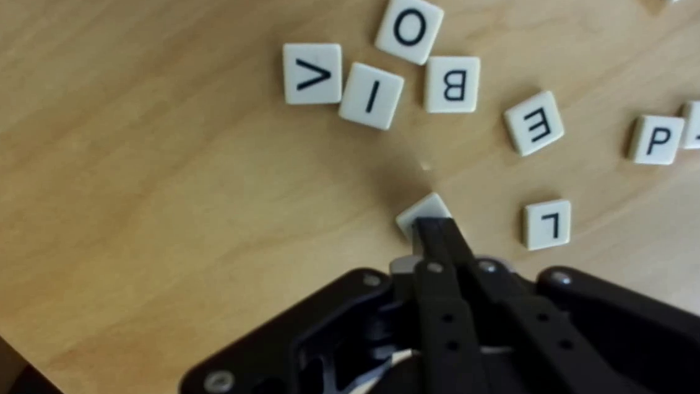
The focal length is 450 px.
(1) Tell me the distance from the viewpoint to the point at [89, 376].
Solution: 170 mm
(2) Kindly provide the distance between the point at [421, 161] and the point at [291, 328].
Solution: 86 mm
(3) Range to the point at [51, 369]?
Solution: 166 mm
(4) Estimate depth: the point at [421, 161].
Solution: 166 mm
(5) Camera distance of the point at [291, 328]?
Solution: 102 mm
